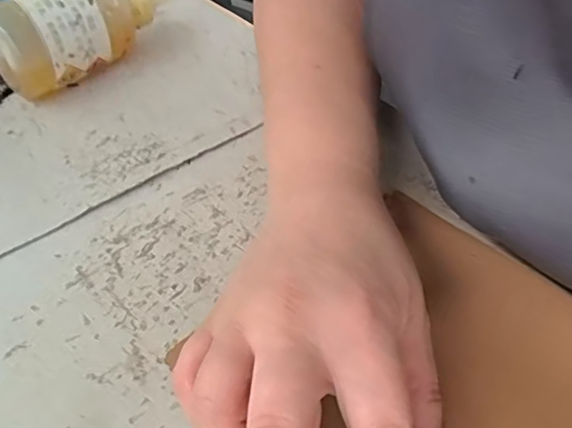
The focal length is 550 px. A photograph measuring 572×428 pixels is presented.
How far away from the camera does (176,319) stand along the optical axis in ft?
0.838

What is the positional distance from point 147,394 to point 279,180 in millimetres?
109

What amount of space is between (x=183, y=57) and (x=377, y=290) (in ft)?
1.004

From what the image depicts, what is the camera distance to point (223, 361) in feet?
0.607

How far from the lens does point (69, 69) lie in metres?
0.411

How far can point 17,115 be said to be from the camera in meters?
0.408

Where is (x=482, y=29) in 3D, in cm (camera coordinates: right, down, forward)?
(7.4, -6.9, 20.3)

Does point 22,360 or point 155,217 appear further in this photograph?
point 155,217

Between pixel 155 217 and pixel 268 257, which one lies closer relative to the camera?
pixel 268 257

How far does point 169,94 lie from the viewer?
1.323 feet

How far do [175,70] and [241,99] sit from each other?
0.073 m

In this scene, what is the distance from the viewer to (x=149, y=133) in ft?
1.209

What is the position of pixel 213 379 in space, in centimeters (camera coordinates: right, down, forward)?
(-2.3, 5.4, 18.1)

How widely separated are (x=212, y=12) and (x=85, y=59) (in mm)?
124

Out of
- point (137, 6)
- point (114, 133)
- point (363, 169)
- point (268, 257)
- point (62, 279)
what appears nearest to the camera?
point (268, 257)

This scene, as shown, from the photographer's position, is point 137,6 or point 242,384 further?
point 137,6

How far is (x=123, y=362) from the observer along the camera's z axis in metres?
0.243

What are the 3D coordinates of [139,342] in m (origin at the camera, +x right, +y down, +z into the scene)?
(-0.065, 0.057, 0.249)

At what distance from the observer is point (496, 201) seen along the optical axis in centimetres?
20.8

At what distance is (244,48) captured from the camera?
0.437 m

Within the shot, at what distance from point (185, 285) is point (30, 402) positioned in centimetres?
8.0

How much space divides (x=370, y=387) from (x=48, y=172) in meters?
0.259

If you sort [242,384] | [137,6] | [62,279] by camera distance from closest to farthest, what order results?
1. [242,384]
2. [62,279]
3. [137,6]
